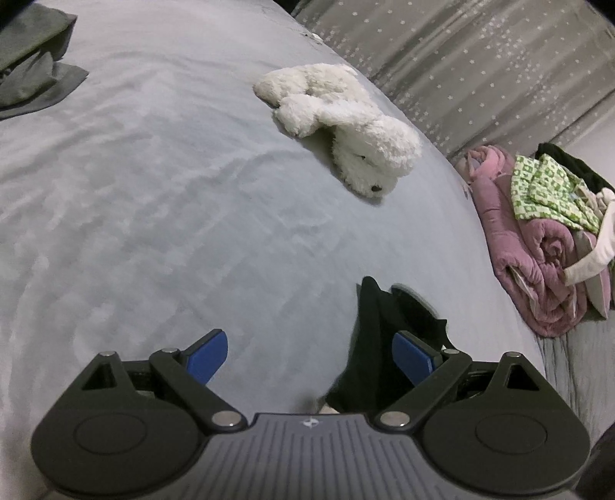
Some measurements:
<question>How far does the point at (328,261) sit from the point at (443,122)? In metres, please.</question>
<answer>2.19 m.</answer>
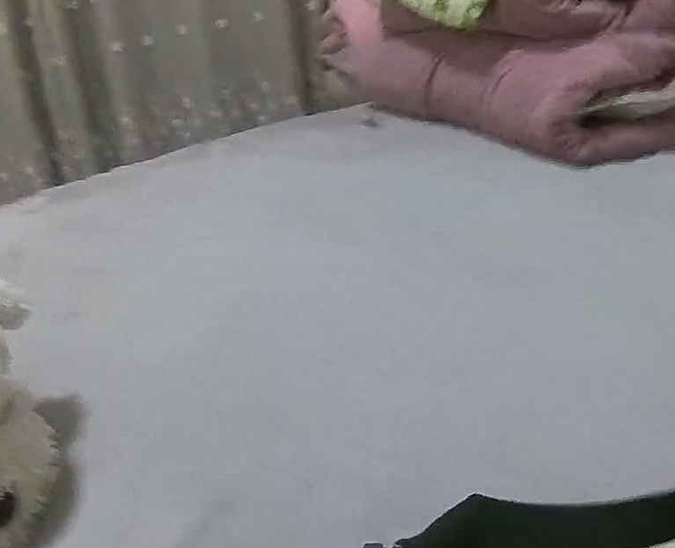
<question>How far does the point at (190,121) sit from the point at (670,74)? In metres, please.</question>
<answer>1.69 m.</answer>
